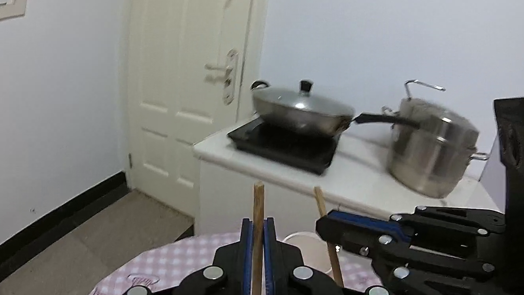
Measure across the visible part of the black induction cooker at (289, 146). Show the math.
Real size ≈ 28.1 cm
Endpoints: (231, 131), (333, 158)
Size in pixels = √((333 - 231)² + (158 - 131)²) = 106 px
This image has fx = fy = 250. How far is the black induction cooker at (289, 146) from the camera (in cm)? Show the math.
Depth = focal length × real size / size in pixels = 250 × 28.1 / 106 = 66.3 cm
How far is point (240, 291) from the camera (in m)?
0.074
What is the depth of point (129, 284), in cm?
32.0
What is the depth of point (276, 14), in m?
0.864
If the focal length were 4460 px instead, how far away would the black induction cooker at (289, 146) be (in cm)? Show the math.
Depth = focal length × real size / size in pixels = 4460 × 28.1 / 106 = 1182.3 cm
